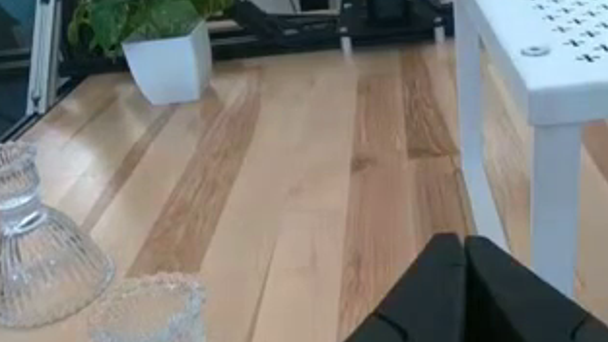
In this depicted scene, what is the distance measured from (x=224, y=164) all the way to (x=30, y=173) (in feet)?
0.59

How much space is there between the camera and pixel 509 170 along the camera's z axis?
43.9 centimetres

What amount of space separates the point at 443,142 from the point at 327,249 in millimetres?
154

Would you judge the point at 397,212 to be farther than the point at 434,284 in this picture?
Yes

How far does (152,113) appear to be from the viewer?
0.65 metres

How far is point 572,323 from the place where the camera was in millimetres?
69

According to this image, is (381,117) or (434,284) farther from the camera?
(381,117)

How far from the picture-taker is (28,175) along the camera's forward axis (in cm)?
36.2

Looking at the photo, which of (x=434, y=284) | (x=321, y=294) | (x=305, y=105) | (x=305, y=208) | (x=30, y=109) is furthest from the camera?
(x=30, y=109)

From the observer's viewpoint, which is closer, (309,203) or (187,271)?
(187,271)

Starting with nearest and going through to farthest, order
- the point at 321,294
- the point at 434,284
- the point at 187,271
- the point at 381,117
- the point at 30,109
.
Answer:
the point at 434,284
the point at 321,294
the point at 187,271
the point at 381,117
the point at 30,109

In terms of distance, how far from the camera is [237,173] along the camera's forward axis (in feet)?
1.66

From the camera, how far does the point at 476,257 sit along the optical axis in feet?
0.30

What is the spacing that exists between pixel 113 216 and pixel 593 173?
0.34 metres

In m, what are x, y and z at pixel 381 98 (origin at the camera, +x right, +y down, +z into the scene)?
(0.074, -0.069, 0.593)

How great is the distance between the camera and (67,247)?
1.284 feet

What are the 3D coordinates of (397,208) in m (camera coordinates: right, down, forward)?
(0.063, 0.025, 0.420)

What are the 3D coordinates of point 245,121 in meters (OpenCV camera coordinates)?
(-0.051, -0.046, 0.596)

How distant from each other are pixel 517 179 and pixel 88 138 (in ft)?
1.29

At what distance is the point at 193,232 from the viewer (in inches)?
17.32

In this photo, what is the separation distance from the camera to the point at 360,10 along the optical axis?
0.74 metres

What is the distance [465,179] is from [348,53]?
1.088 ft

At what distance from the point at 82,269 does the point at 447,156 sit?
0.845 feet
